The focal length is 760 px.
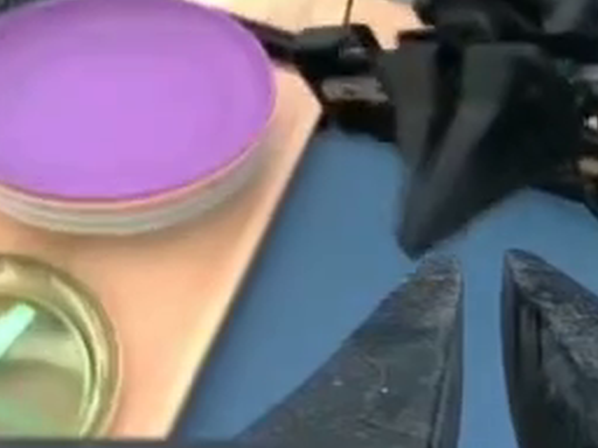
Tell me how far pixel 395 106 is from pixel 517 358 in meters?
0.202

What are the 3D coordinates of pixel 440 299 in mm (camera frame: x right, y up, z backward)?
(16, -9, -86)

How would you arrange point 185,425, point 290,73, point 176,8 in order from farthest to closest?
point 290,73 > point 176,8 > point 185,425

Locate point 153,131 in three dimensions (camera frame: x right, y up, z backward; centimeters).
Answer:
(-8.4, 5.5, -46.3)

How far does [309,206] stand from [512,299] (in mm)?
473

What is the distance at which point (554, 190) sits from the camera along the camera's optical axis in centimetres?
58.7

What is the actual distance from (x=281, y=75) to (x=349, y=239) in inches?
5.44

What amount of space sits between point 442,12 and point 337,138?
33.0 centimetres

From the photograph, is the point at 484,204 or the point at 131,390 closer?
the point at 484,204

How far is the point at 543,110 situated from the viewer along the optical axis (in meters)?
0.255

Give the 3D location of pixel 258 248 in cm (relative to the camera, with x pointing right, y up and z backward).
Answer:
(-2.4, -1.5, -49.3)

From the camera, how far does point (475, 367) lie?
49.8 cm

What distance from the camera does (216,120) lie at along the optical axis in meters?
0.468

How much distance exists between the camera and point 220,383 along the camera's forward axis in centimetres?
48.1

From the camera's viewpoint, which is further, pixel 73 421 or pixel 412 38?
pixel 73 421

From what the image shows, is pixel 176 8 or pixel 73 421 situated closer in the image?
pixel 73 421

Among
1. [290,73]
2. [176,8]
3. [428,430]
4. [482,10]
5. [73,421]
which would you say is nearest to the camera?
[428,430]

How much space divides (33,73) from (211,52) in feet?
0.353

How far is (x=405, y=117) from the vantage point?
0.276 metres

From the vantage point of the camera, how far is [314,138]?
602mm

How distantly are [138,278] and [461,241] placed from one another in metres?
0.232

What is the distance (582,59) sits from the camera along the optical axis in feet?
0.821

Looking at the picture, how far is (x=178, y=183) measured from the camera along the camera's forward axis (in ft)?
1.440
